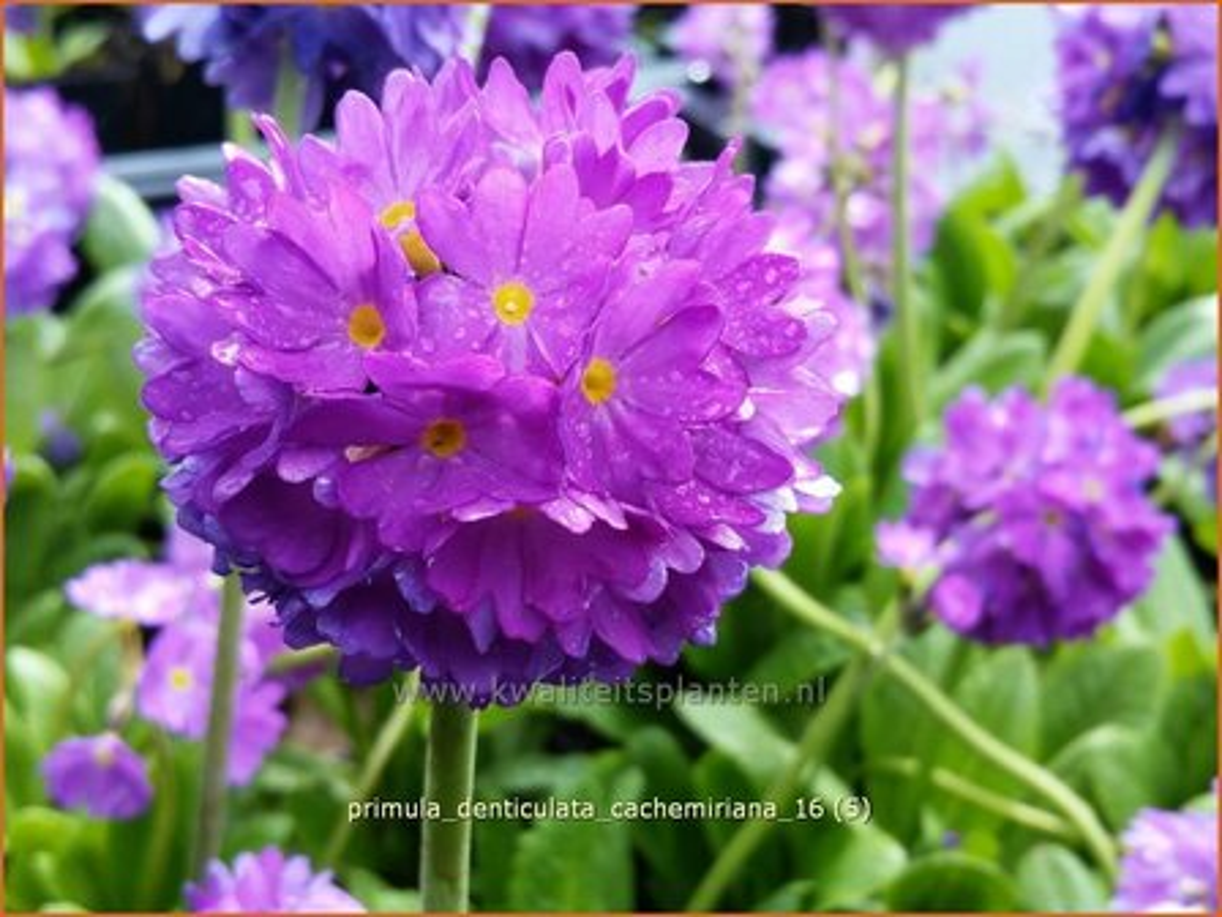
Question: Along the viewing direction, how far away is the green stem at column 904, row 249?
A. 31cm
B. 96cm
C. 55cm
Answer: C

